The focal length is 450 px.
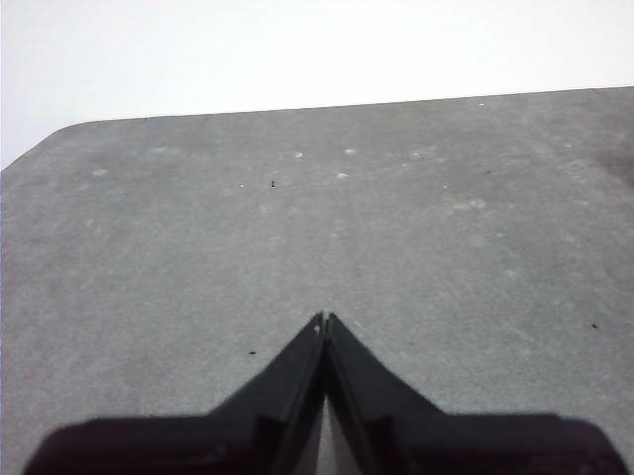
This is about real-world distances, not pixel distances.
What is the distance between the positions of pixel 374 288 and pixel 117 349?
172 mm

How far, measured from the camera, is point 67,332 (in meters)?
0.29

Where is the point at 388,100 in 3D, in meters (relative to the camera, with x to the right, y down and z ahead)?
(0.101, -0.217, 0.709)

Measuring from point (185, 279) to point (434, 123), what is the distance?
42.2 cm

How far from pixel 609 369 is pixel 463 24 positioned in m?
0.56

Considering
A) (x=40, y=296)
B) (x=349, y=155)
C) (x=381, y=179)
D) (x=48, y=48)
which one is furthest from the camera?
(x=48, y=48)

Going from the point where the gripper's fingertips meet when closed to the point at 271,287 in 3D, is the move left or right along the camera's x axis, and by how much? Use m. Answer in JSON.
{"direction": "left", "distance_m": 0.038}

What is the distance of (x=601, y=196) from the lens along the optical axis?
16.62 inches

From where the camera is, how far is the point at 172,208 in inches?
17.15

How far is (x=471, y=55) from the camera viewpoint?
683mm

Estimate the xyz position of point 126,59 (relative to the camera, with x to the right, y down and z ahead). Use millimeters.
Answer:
(-287, -259, 655)

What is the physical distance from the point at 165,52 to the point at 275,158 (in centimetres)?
27.2

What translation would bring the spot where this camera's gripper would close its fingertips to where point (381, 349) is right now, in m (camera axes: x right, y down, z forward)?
(0.035, 0.040, 0.138)

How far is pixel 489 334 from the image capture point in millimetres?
279

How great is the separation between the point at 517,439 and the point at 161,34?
0.71m

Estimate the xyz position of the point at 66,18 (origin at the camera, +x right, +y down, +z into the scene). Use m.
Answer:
(-0.357, -0.305, 0.624)

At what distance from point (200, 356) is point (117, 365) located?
48 millimetres

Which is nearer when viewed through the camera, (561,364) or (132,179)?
(561,364)

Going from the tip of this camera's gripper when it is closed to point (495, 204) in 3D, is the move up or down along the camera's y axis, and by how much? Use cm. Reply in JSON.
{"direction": "up", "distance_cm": 5.8}

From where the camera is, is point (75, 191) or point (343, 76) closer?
point (75, 191)

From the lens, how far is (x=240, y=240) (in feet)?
1.25

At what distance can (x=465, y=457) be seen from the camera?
0.05 m

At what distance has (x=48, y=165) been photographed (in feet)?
1.80

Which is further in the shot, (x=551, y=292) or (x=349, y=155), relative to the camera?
(x=349, y=155)

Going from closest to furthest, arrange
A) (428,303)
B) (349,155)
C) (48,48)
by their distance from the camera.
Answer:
(428,303), (349,155), (48,48)

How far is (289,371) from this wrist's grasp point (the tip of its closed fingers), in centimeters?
3.9

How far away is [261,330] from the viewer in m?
0.29
